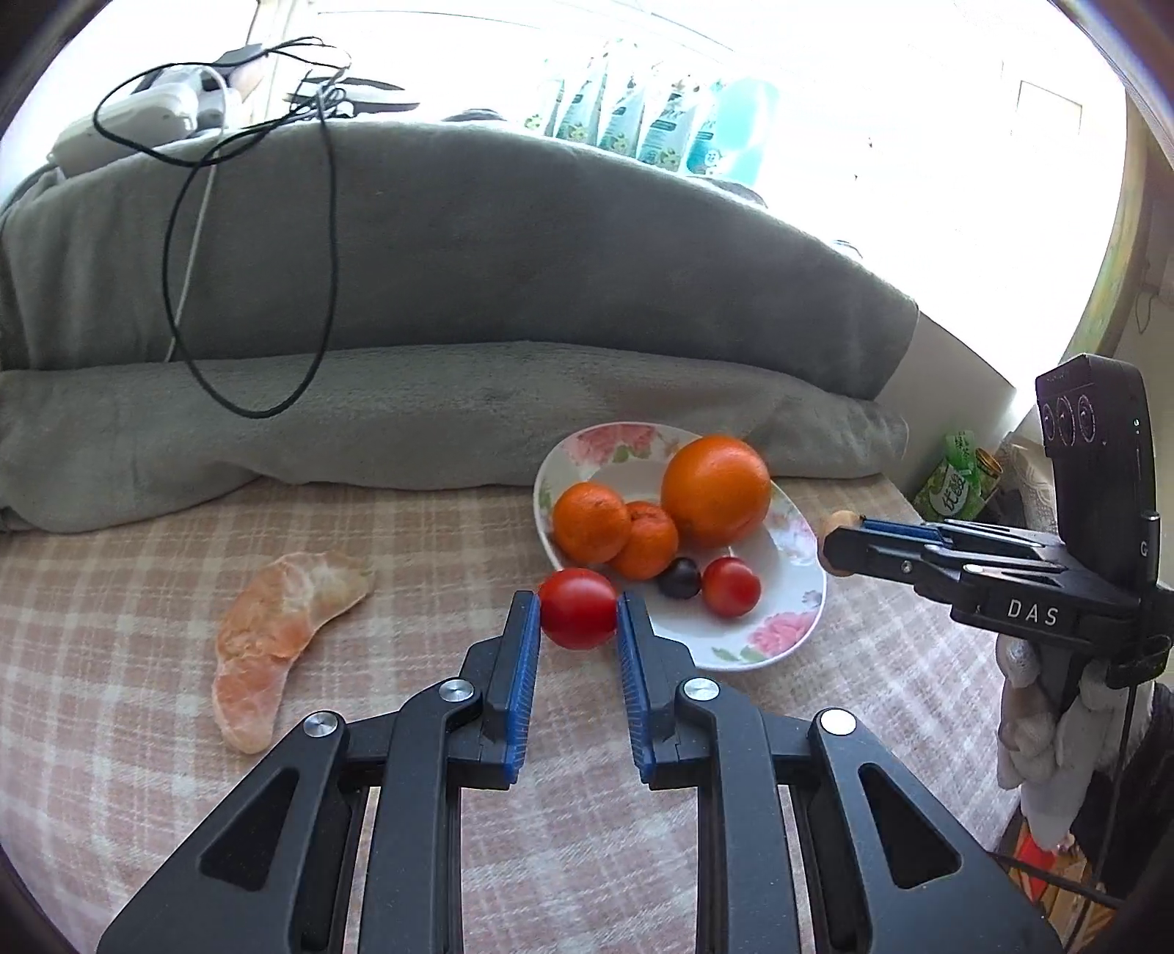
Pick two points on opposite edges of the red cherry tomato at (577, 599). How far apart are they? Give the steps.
Real span ≈ 2.4 cm
Edges: (575, 568), (581, 648)
Span in the image = √((581 − 575)² + (648 − 568)²) = 80 px
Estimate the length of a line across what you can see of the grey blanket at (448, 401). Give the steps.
Real span ≈ 8.0 cm
Edges: (445, 346), (454, 486)
Span in the image = √((454 − 445)² + (486 − 346)²) = 140 px
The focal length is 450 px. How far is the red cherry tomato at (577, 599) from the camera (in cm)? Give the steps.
Depth = focal length × real span / span in the image = 450 × 2.4 / 80 = 13.5 cm
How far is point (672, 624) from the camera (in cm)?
21.5
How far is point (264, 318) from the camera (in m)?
0.195
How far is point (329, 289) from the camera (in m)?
0.200
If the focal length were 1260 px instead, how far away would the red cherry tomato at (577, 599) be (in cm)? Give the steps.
Depth = focal length × real span / span in the image = 1260 × 2.4 / 80 = 37.8 cm
